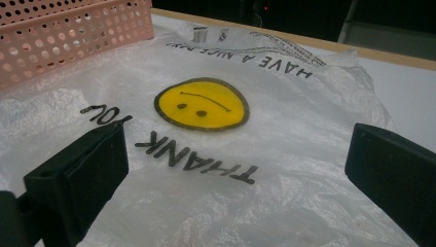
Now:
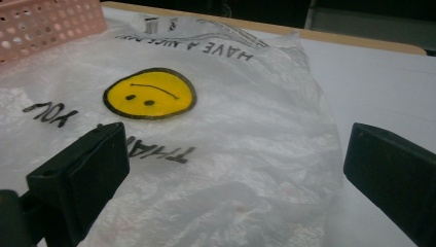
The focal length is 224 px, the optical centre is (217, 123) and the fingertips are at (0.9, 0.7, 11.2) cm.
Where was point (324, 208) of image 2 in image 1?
out of view
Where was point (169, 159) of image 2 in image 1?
[233, 177]
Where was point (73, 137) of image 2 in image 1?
[129, 143]
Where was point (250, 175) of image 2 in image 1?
[319, 203]
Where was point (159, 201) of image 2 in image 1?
[231, 223]
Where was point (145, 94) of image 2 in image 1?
[196, 103]
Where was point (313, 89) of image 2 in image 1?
[380, 113]
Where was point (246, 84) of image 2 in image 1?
[303, 102]
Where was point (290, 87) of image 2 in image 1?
[353, 109]
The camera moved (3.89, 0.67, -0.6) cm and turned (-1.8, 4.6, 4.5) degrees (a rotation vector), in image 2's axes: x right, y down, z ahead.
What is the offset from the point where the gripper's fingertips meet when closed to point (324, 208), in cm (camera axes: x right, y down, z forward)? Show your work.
Same point in image 1: out of view, so can't triangulate
Estimated depth ≈ 15.3 cm
Right of the camera = (x - centre x) * depth / focal length = (324 - 217) * 15.3 / 224 = 7.3 cm
Down from the camera = (y - centre y) * depth / focal length = (208 - 123) * 15.3 / 224 = 5.8 cm
Offset = (right, down, depth) - fingertips = (7.3, 5.8, 15.3) - (0.9, 0.7, 11.2) = (6.4, 5.1, 4.1) cm
Between the fingers? no
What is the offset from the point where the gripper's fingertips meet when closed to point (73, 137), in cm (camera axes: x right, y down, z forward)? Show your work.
Same point in image 1: (129, 143)
Lens distortion: small
Without the rotation = (129, 143) rotated by (1.8, -4.6, -4.5) degrees = (109, 144)
Shift in x = 109 - 73 = 36 px
Pixels from centre = 109 - 217 = -108 px
Depth = (focal length * move right - pixels from centre * move ahead) / shift = (224 * 3.89 - (-108) * (-0.6)) / 36 = (871.36 - 64.8) / 36 = 806.56 / 36 = 22.4 cm
Right of the camera = (x - centre x) * depth / focal length = (73 - 217) * 22.4 / 224 = -14.4 cm
Down from the camera = (y - centre y) * depth / focal length = (137 - 123) * 22.4 / 224 = 1.4 cm
Offset = (right, down, depth) - fingertips = (-14.4, 1.4, 22.4) - (0.9, 0.7, 11.2) = (-15.3, 0.7, 11.2) cm
Between the fingers? no
